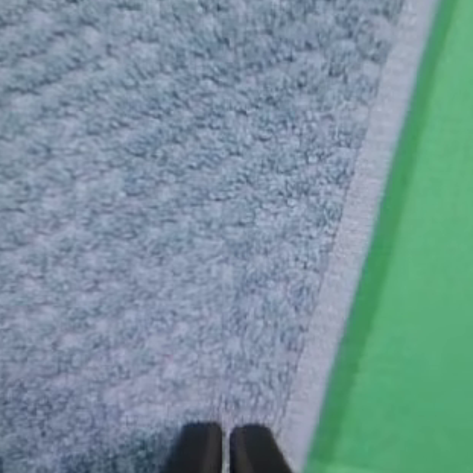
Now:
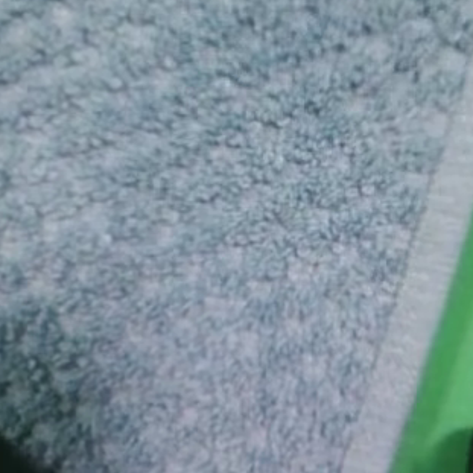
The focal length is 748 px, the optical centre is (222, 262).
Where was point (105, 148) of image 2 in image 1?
[122, 128]
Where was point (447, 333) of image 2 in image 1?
[372, 266]
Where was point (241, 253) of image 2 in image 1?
[220, 205]
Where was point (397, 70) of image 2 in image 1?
[331, 75]
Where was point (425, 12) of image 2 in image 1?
[349, 35]
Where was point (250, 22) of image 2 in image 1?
[226, 41]
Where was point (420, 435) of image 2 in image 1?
[353, 343]
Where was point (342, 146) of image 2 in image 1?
[293, 128]
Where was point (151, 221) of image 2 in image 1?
[155, 181]
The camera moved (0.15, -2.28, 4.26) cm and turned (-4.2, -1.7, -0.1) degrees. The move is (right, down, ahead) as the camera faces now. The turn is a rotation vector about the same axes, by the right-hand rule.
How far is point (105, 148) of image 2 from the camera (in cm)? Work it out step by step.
Same point in image 1: (122, 128)
Lens distortion: small
Without the rotation = (122, 128) rotated by (4.2, 1.7, 0.1) degrees = (143, 71)
Shift in y = 71 - 148 = -77 px
Pixels from centre = 71 - 262 = -191 px
Depth = (focal length · move down - pixels from centre · move ahead) / shift = (748 · (-2.28) - (-191) · 4.26) / (-77) = (-1705.44 - (-813.66)) / (-77) = -891.78 / (-77) = 11.6 cm
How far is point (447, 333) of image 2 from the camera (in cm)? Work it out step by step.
Same point in image 1: (372, 266)
Lens distortion: small
Without the rotation = (372, 266) rotated by (4.2, 1.7, 0.1) degrees = (396, 211)
Shift in y = 211 - 333 = -122 px
Pixels from centre = 211 - 262 = -51 px
Depth = (focal length · move down - pixels from centre · move ahead) / shift = (748 · (-2.28) - (-51) · 4.26) / (-122) = (-1705.44 - (-217.26)) / (-122) = -1488.18 / (-122) = 12.2 cm
